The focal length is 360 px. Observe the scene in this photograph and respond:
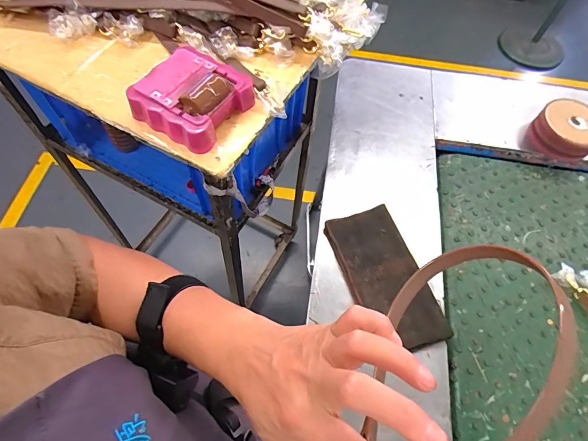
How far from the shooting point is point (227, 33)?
459mm

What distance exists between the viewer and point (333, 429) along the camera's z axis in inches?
8.05

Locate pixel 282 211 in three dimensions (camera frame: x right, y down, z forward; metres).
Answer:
(-0.053, -0.040, 1.569)

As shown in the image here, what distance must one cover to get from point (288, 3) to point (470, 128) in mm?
504

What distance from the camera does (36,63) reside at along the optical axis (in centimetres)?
44.9

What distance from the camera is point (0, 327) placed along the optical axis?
0.211m

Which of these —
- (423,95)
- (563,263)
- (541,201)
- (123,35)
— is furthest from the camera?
(423,95)

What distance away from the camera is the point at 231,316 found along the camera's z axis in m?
0.290

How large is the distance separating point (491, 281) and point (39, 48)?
757 millimetres

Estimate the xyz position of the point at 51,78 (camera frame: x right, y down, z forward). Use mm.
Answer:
(-301, -176, 437)

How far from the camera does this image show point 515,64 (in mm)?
2078

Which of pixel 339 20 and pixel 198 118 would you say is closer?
pixel 198 118

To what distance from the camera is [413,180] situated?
679 mm

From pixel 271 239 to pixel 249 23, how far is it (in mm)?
1075

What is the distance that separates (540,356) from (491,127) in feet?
1.567

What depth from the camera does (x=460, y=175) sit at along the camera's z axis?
28.03 inches

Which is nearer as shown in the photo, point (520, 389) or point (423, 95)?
point (520, 389)

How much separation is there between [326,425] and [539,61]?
8.784 feet

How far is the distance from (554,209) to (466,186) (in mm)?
168

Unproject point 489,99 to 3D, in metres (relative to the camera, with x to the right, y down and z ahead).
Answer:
(0.437, -0.271, 0.803)

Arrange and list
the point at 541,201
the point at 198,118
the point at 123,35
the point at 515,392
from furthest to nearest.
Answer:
the point at 541,201 > the point at 515,392 > the point at 123,35 > the point at 198,118

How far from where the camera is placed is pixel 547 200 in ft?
2.266

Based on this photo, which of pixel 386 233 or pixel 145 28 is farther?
pixel 386 233
